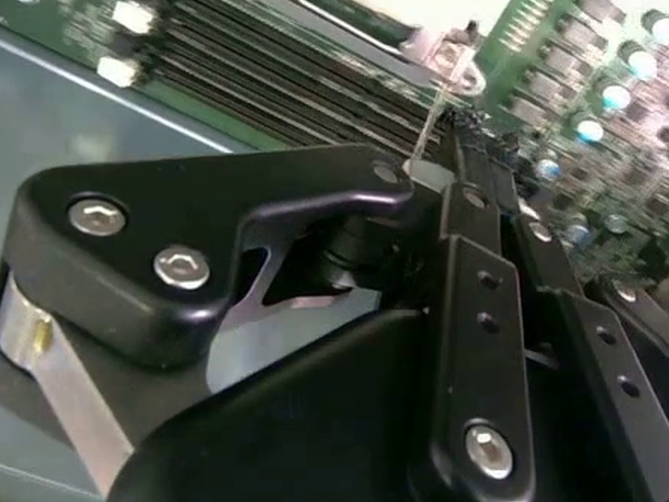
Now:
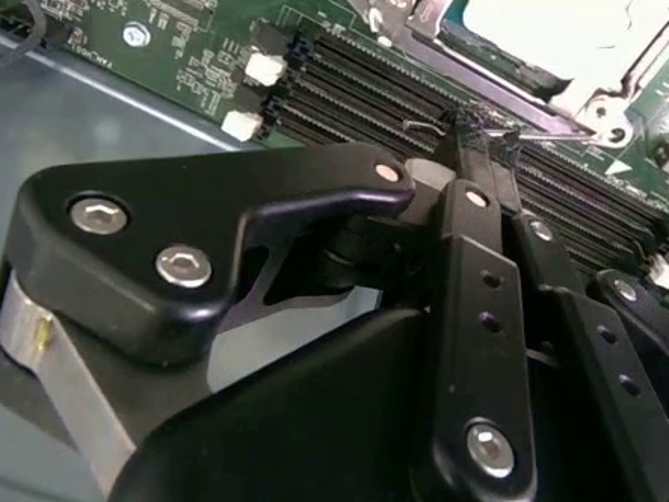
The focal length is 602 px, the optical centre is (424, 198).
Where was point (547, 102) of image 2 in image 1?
[400, 50]
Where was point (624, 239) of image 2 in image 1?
hidden
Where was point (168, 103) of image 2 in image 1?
[59, 57]
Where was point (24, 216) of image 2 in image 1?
on the gripper
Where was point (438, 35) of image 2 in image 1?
out of view
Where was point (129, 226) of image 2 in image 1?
on the gripper
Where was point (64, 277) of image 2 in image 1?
on the gripper
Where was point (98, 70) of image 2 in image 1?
out of view
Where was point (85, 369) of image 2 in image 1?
on the gripper
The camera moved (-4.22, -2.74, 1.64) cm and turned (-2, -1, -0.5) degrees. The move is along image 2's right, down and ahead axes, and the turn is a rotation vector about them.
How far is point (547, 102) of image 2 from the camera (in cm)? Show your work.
Match in image 1: (400, 50)
Lens distortion: small
Without the rotation = (400, 50) rotated by (2, 1, 0.5) degrees = (412, 27)
Disparity in x = 412 − 547 = -135 px
Pixels from centre = 412 − 424 = -12 px
Depth = (focal length × move right − pixels from centre × move ahead) ÷ disparity = (602 × (-4.22) − (-12) × 1.64) ÷ (-135) = (-2540.44 − (-19.68)) ÷ (-135) = -2520.76 ÷ (-135) = 18.7 cm
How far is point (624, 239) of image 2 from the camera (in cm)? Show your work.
Match in image 1: hidden, so can't triangulate
Estimated depth ≈ 21.2 cm
